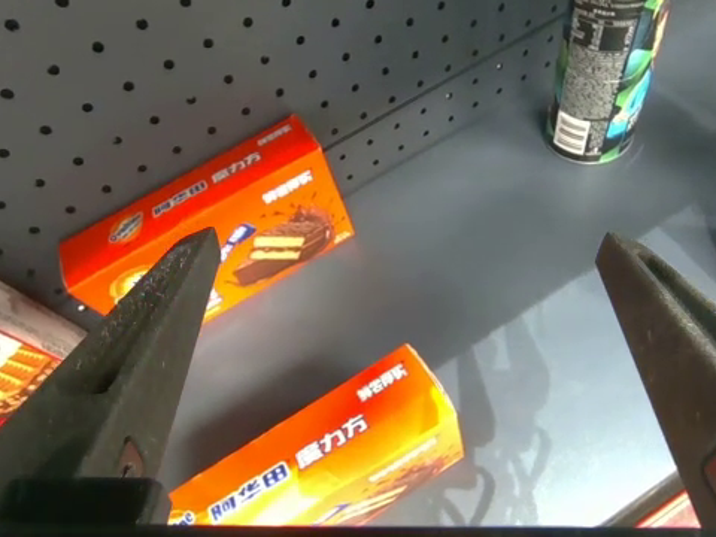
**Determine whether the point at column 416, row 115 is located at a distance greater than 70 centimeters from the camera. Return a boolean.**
false

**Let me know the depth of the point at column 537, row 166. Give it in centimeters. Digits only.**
38.3

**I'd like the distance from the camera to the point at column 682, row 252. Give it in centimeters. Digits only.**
32.2

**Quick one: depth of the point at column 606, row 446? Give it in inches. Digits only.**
10.7

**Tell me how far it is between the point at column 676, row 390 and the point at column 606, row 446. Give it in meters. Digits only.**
0.218

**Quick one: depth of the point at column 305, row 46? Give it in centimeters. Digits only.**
30.2

